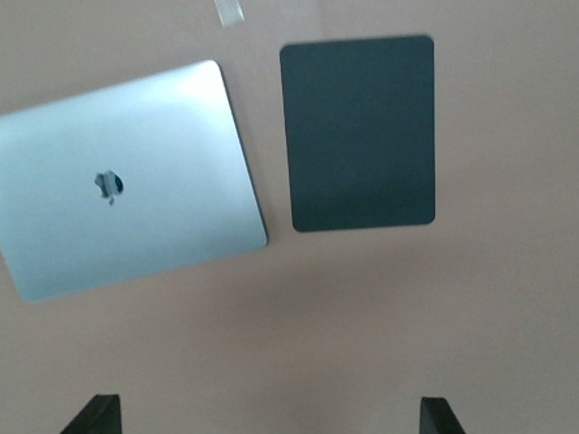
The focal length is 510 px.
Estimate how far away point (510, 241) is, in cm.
58.5
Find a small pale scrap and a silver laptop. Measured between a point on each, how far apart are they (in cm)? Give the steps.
Small pale scrap: pixel (228, 5), depth ~ 52.4 cm
Silver laptop: pixel (120, 182), depth ~ 55.8 cm
Gap across the image ~ 21.9 cm
Depth gap = 55.8 - 52.4 = 3.4 cm
Straight-line distance = sqrt(gap across the image**2 + depth gap**2) = sqrt(21.9**2 + 3.4**2) = 22.2 cm
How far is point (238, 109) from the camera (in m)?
0.550
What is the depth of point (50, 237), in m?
0.577
